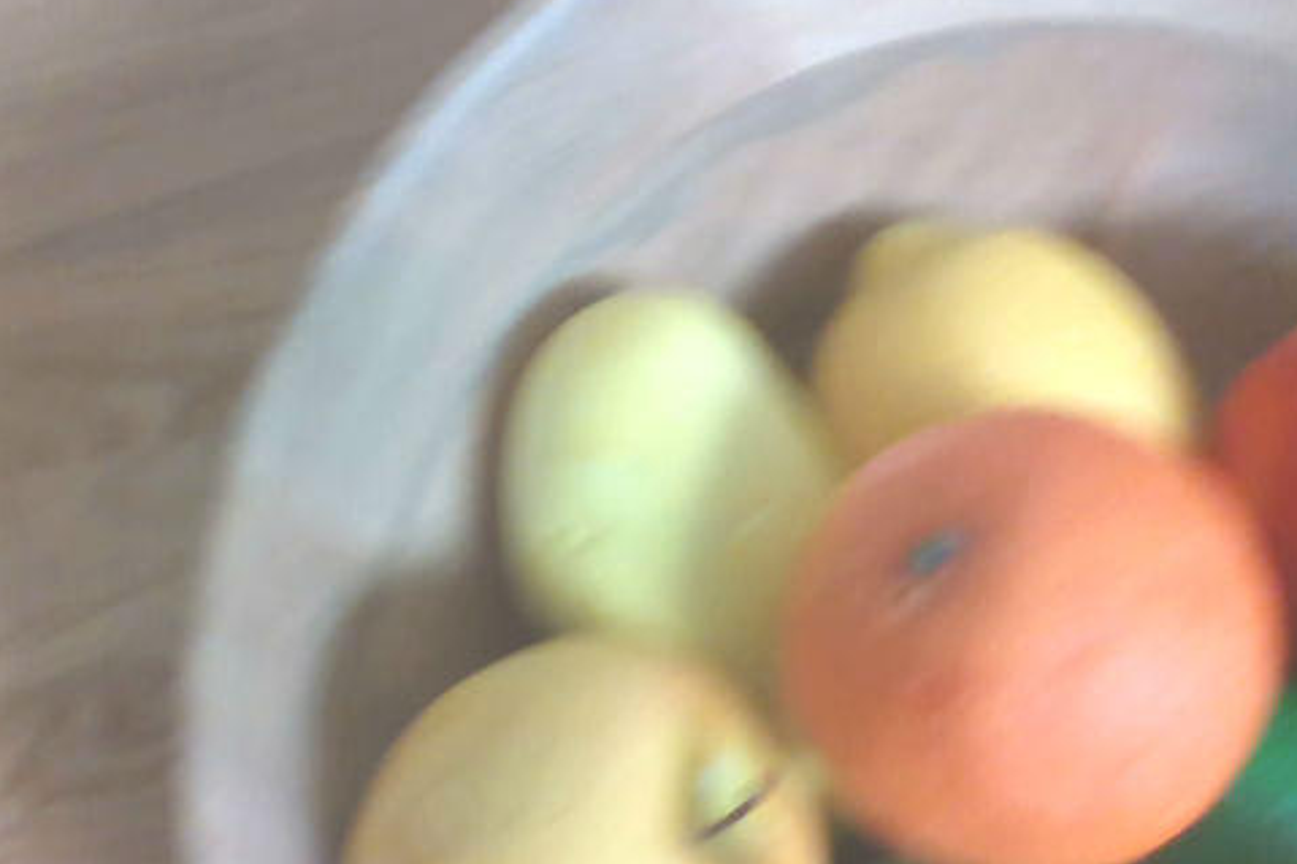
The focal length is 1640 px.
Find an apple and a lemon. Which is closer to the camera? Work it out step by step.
Apple: at (586, 859), depth ~ 27.1 cm
Lemon: at (959, 320), depth ~ 31.4 cm
Compare the depths: 27.1 < 31.4
Closer: apple
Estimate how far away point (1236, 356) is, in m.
0.35
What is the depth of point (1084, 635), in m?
0.25
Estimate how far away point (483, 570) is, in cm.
35.1
